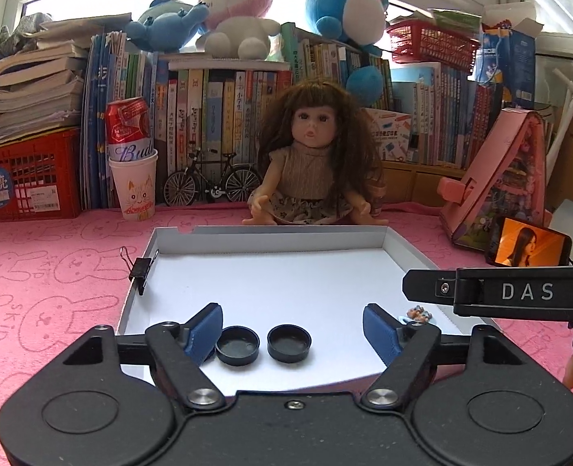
If you stretched a string from the model bicycle near <211, 180> straight to the pink toy house near <505, 182>, how long would it be? No need to be exact. Tell me briefly.
Best guess: 49 cm.
So how far away from us is the doll near <313, 162> in this picture? No need to be exact. Answer in a sentence.
I'd estimate 44 cm.
Could you estimate how far the red can near <128, 129> is from the camera? No need to be exact. Answer in a sentence.
Its depth is about 36 cm.
Checking: how far is the pink toy house near <505, 182> from my camera right now? No need to be exact. Tell me briefly.
Depth: 39 cm.
If you measured from the camera, would the black binder clip near <140, 268> or the phone near <527, 247> be closer? Answer in a sentence.
The black binder clip is closest.
In the actual world, the doll near <313, 162> is how far from the white tray near <268, 241>? No need to be exact. Tell me briefly.
Around 15 cm.
Which one is less deep in the scene, the model bicycle near <211, 180> or the spot at <111, 81>? Answer in a sentence.
The nearer one is the spot at <111, 81>.
